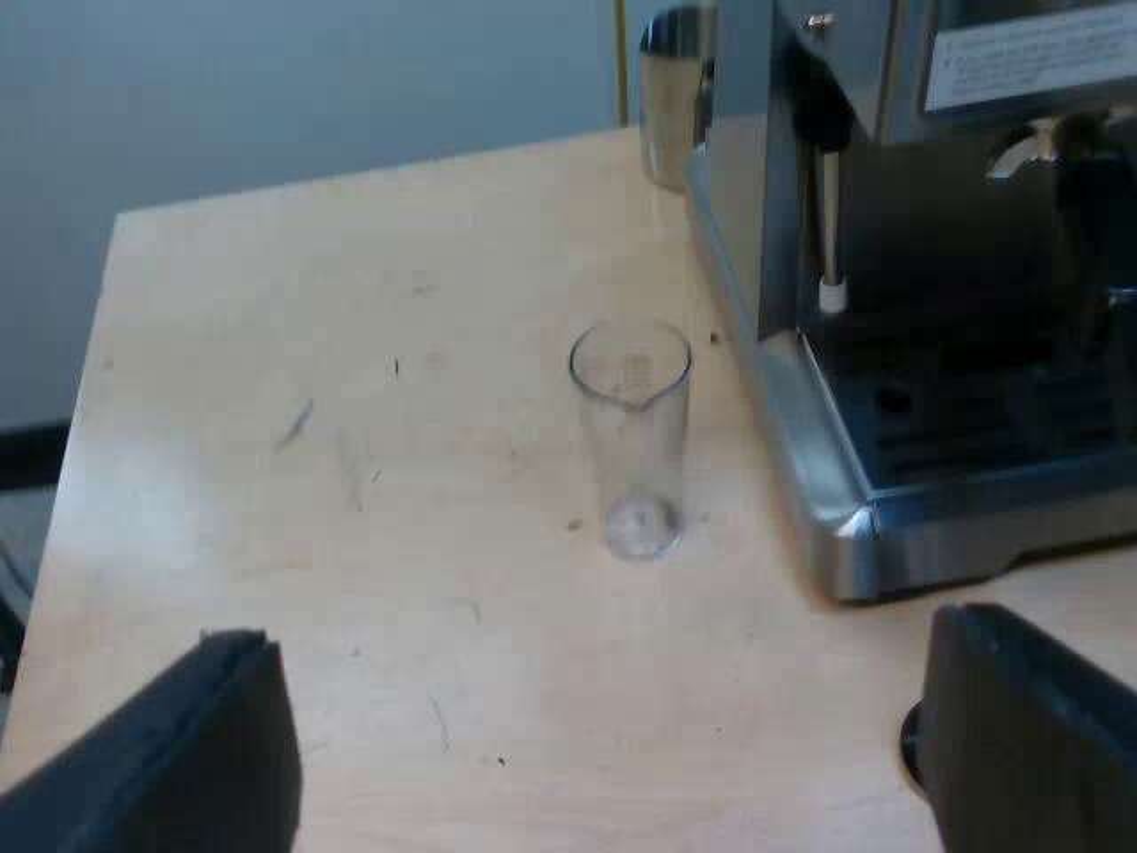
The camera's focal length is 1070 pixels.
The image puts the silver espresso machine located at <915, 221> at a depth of 48.9 centimetres.
